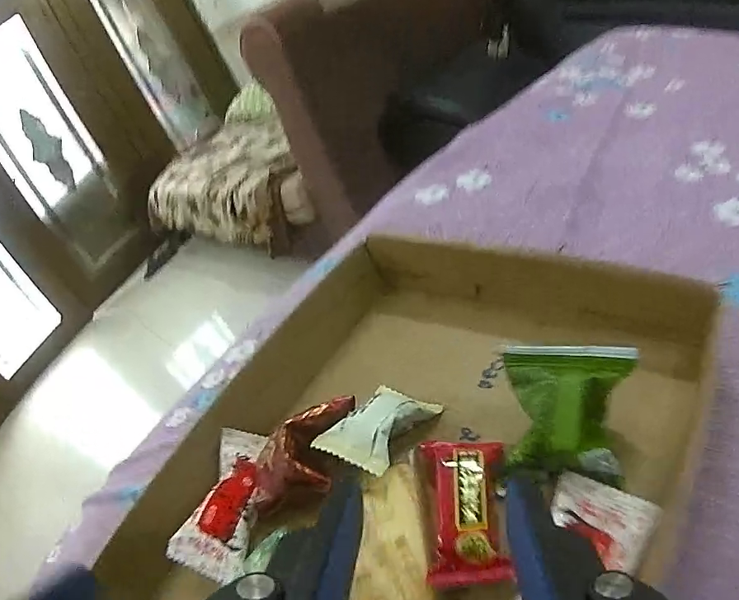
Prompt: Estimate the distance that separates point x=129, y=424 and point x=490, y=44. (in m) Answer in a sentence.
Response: The real-world distance between point x=129, y=424 and point x=490, y=44 is approximately 1.86 m.

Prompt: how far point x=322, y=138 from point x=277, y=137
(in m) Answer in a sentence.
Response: The distance from point x=322, y=138 to point x=277, y=137 is 0.84 m.

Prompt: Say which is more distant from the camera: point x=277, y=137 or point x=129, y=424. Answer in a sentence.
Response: Comparing point x=277, y=137 with point x=129, y=424, the object at greater depth is point x=277, y=137.

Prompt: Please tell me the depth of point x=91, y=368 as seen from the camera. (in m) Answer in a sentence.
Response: Point x=91, y=368 has a depth from the camera of 2.27 m.

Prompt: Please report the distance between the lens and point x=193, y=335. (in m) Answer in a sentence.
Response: The scene depth at point x=193, y=335 is 2.00 m.

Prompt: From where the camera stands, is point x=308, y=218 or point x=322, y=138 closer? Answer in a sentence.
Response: The nearer to the camera, of point x=308, y=218 and point x=322, y=138, is point x=322, y=138.

